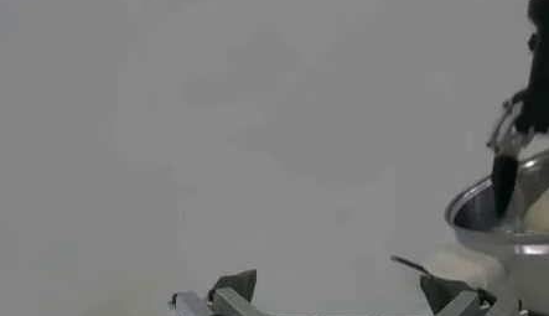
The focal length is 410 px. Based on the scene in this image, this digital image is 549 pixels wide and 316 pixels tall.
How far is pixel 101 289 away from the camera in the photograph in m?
0.712

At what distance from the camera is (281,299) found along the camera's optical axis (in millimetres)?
702

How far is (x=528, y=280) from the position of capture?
0.971 feet

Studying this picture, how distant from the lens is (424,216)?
693 mm

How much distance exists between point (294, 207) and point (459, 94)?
34.8 centimetres

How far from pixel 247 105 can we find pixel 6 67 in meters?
0.394

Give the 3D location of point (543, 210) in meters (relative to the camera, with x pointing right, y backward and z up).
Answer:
(0.277, -0.389, -0.053)

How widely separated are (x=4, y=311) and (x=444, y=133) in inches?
31.81

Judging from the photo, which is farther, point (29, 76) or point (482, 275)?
point (29, 76)

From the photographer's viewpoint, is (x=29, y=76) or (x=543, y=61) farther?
(x=29, y=76)

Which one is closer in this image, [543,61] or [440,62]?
[543,61]

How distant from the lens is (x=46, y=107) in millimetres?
715

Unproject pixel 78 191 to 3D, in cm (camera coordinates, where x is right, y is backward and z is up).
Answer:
(-32.4, -71.3, -5.7)

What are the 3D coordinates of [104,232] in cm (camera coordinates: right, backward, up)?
(-28.3, -71.2, -12.6)

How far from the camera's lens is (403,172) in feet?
2.271

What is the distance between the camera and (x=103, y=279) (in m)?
0.712

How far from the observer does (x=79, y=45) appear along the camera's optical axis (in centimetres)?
71.4

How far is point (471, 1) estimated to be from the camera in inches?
26.86

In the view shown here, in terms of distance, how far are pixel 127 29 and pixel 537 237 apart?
0.669 metres

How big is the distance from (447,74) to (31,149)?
71.2 centimetres

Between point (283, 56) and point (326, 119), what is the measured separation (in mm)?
128
